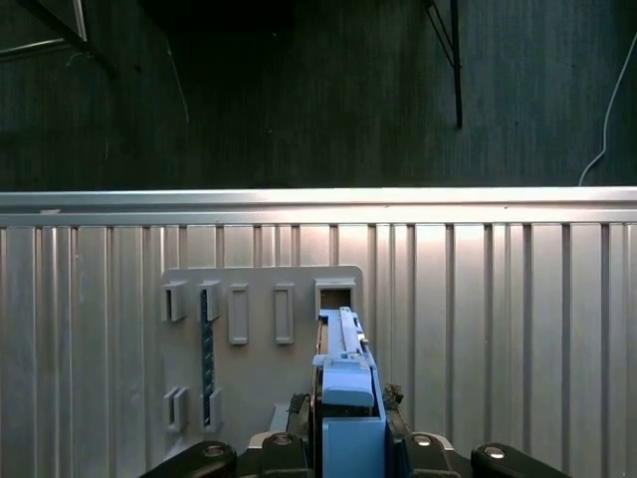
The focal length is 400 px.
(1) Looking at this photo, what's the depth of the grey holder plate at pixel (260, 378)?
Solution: Estimated at 39.9 cm.
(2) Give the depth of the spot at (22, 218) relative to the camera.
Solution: Close to 41.1 cm.
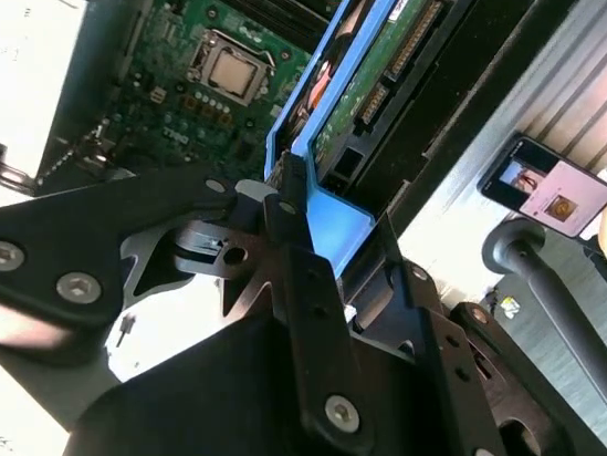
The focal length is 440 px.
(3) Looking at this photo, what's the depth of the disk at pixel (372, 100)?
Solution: Estimated at 12.9 cm.
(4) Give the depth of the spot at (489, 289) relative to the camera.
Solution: Close to 59.7 cm.
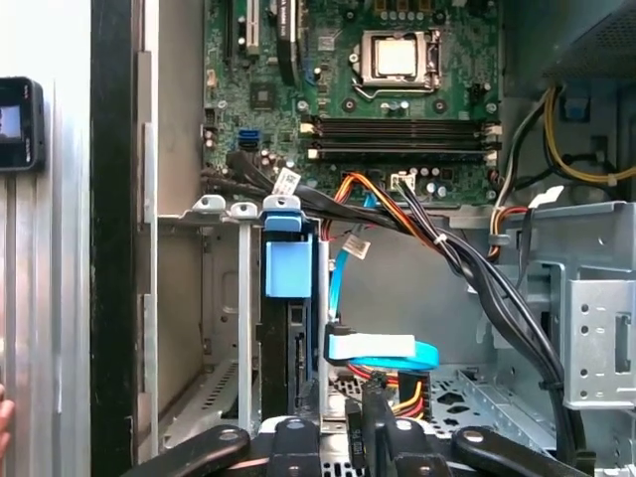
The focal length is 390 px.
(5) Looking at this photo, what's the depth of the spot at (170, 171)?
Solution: Estimated at 24.6 cm.
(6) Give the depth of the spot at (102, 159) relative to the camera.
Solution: Close to 16.6 cm.
